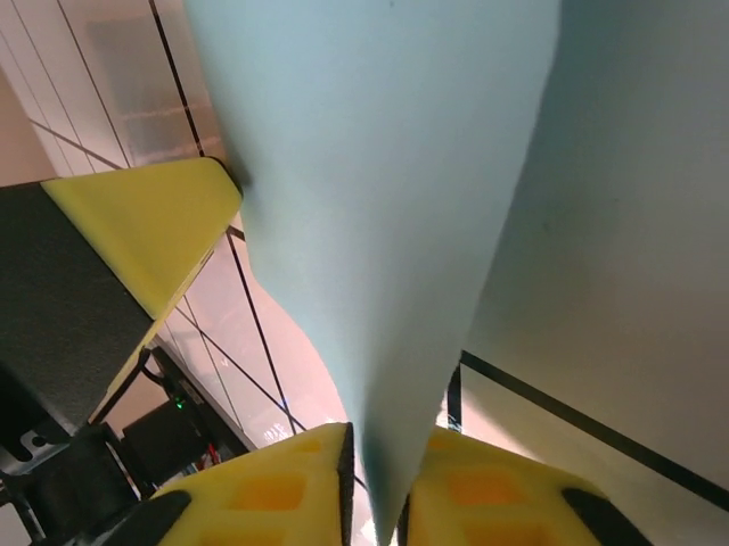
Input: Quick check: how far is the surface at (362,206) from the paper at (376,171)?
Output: 1.0 cm.
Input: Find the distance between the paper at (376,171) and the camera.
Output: 8.3 cm.
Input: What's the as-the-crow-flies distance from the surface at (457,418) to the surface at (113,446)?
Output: 38.9 cm.
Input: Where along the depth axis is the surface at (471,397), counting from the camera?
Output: 9.5 cm.
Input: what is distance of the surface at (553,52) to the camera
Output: 5.1 cm.
